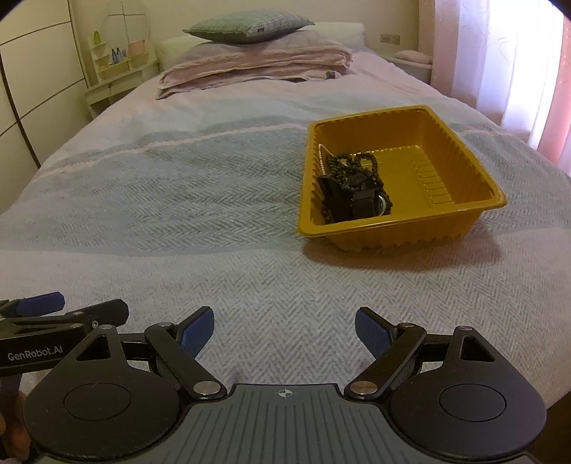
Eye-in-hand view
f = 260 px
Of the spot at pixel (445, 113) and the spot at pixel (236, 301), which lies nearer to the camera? the spot at pixel (236, 301)
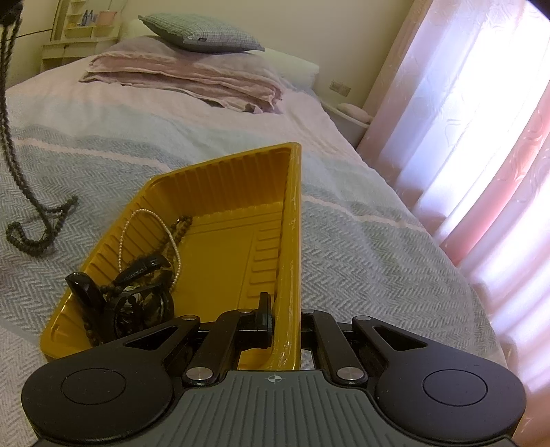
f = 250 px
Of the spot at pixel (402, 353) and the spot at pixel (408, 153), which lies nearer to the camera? the spot at pixel (402, 353)
